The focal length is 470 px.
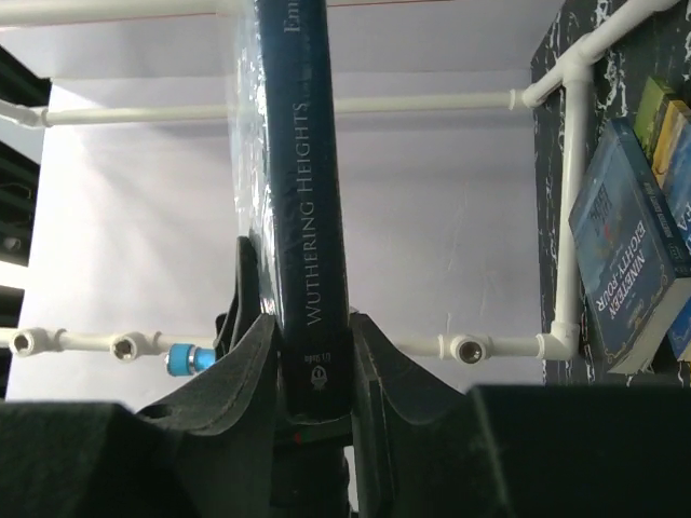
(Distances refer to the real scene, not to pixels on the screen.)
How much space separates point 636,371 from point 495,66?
601mm

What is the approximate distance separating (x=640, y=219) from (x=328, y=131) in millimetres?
384

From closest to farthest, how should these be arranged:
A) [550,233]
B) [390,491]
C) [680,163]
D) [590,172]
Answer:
[390,491] < [680,163] < [590,172] < [550,233]

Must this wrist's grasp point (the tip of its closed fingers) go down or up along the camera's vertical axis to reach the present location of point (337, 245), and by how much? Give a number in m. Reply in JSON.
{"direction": "up", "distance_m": 0.023}

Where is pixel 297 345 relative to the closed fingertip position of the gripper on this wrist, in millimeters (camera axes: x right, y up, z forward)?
(2, -4, -25)

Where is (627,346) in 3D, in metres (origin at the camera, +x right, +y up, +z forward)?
(0.251, -0.079, 0.426)

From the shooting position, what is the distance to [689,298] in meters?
0.362

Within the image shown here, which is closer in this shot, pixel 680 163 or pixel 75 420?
pixel 75 420

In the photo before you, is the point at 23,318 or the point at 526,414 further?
the point at 23,318

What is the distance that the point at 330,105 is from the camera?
0.122 meters

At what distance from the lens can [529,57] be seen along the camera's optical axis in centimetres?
82.0

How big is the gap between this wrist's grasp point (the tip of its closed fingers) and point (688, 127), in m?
0.371

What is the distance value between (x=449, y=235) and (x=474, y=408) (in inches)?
31.44

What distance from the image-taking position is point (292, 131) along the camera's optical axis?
0.394ft

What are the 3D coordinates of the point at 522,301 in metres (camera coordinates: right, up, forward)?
(0.291, -0.071, 0.788)

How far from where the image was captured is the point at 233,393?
0.082 metres

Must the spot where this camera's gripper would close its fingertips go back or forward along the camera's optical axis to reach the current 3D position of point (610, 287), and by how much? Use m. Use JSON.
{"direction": "forward", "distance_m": 0.319}

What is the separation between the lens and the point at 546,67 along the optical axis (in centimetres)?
74.9

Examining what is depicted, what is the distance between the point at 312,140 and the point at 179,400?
0.073m

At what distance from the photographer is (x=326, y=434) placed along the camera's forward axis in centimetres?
20.6

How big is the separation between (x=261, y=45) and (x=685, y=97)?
1.446ft

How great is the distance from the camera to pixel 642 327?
39.9 cm

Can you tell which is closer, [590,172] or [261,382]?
[261,382]

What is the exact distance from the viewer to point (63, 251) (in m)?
0.872

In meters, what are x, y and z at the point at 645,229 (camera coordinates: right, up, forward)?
(0.249, 0.025, 0.399)

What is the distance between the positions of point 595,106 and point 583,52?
66 millimetres

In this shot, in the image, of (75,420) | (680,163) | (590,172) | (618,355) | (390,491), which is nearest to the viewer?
(75,420)
